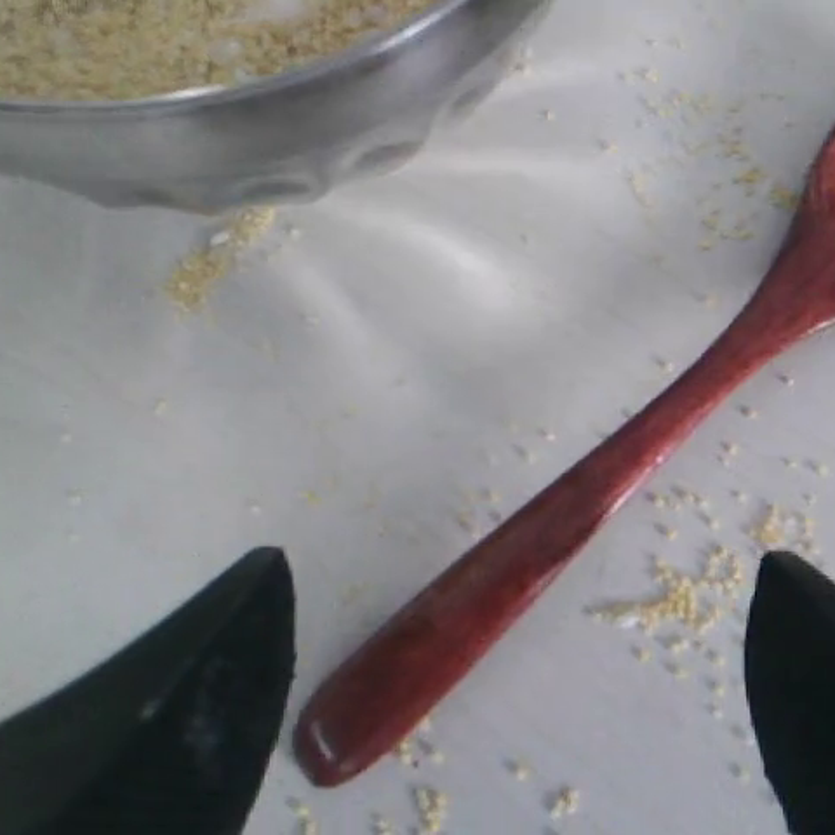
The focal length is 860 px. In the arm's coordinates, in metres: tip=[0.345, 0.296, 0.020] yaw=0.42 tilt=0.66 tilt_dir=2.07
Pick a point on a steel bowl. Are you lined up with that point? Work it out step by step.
Steel bowl: at (350, 113)
Spot straight below the gripper: (534, 614)
Gap right in the picture ≈ -0.024 m
Gap up in the picture ≈ 0.063 m
Picture right, in the arm's axes = (cos(yaw), sin(yaw)) = (cos(0.42), sin(0.42)) = (0.913, 0.408)
Picture up, in the arm's axes = (-sin(yaw), cos(yaw)) = (-0.408, 0.913)
Move = gap right × picture right + gap up × picture up = -0.024 × (0.913, 0.408) + 0.063 × (-0.408, 0.913) = (-0.048, 0.048) m
Target = tip + move = (0.345, 0.296) + (-0.048, 0.048) = (0.297, 0.344) m
Length of the move = √((-0.048)² + 0.048²) = 0.068 m
Lined up (within 0.02 m)? 0.068 ≥ 0.02, so no
